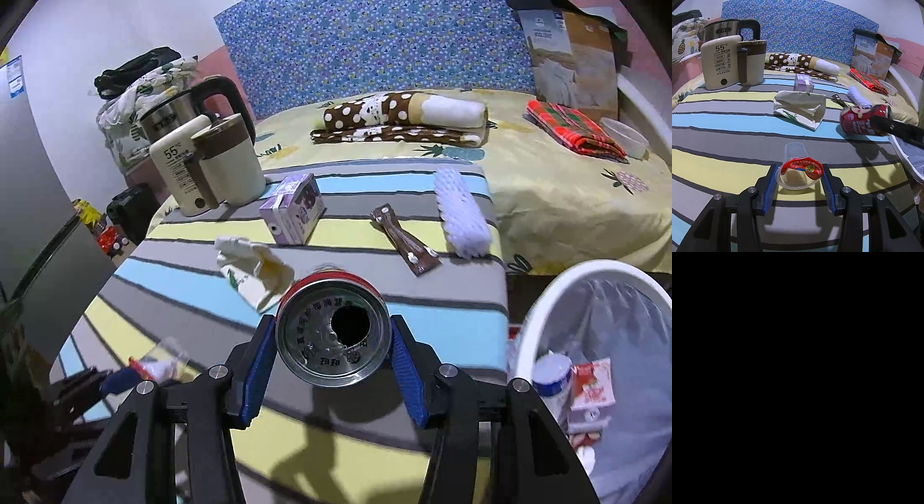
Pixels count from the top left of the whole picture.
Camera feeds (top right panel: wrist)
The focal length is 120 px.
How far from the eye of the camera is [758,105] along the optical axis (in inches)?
9.60

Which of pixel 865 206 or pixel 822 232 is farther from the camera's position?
pixel 822 232

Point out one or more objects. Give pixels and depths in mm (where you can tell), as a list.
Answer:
- tipped clear cup (794, 155)
- plastic cup (796, 166): 99 mm
- tabletop (704, 140): 153 mm

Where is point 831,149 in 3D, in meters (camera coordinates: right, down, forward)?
(0.052, 0.036, 0.179)

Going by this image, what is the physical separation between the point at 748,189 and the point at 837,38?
1.589m

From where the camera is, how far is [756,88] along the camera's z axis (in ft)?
1.003

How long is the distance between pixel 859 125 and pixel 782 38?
136.9cm

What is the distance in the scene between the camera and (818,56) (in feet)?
4.106

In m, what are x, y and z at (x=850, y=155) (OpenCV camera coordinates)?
(0.084, 0.047, 0.174)

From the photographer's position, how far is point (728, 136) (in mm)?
168

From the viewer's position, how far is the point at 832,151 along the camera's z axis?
6.91 inches

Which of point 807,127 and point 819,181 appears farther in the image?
point 807,127

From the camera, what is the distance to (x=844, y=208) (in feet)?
0.192

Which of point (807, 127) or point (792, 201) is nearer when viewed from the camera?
point (792, 201)

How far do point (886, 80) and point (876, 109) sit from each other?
1437mm

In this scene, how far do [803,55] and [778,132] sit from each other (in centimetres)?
66.5

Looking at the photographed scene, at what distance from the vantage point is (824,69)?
668 millimetres

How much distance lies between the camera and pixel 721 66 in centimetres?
25.7
